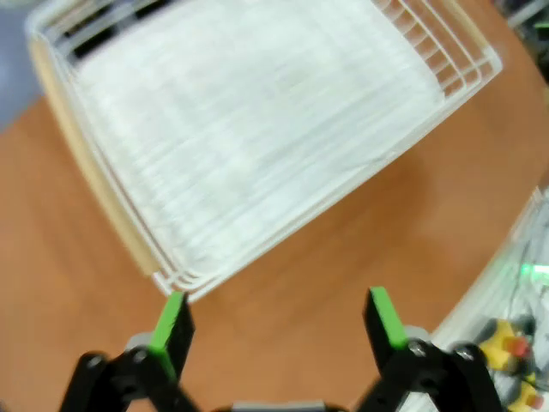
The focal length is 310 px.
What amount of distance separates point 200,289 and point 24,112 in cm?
34.3

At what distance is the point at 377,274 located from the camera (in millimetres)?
377

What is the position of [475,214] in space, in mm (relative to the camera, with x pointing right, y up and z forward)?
(316, -5, 418)

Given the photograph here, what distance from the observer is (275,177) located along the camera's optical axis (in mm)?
355

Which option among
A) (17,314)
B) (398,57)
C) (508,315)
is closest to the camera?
(17,314)

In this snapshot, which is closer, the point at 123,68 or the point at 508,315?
the point at 123,68

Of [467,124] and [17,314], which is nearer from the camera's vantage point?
[17,314]

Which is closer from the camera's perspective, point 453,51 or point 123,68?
point 123,68

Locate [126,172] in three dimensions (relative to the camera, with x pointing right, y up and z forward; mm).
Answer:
(-168, 43, 326)

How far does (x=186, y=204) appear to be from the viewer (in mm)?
337

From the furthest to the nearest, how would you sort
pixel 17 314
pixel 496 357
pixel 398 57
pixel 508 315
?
pixel 508 315 → pixel 496 357 → pixel 398 57 → pixel 17 314

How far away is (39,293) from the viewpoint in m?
0.30

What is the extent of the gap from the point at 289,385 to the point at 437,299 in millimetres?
239

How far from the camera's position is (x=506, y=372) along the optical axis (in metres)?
0.51

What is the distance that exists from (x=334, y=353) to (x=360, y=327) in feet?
0.15

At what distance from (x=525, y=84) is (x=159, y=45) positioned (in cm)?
71.4

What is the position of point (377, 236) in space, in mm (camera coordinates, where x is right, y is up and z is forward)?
(132, -33, 381)

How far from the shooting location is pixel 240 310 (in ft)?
1.13

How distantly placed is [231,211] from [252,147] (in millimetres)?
78

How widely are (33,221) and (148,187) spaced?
164 mm

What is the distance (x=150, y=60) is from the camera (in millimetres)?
339

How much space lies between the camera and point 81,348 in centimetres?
30.0

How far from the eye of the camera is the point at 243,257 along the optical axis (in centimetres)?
33.7
